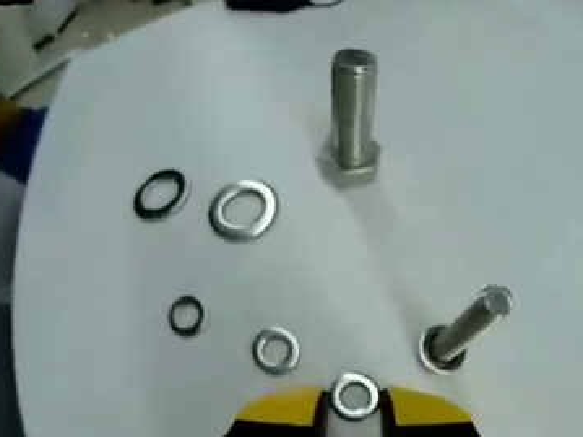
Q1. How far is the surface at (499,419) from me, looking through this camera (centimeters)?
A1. That's 10.0 cm.

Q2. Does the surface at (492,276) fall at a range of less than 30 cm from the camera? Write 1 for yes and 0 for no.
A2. 1

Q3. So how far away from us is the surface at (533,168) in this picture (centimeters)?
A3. It's about 17.1 cm away.

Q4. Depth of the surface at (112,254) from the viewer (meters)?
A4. Roughly 0.171 m from the viewpoint.

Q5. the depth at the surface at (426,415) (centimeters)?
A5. It's roughly 7.8 cm from the lens.

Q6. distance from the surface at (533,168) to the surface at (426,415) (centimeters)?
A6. They're about 16.8 cm apart.

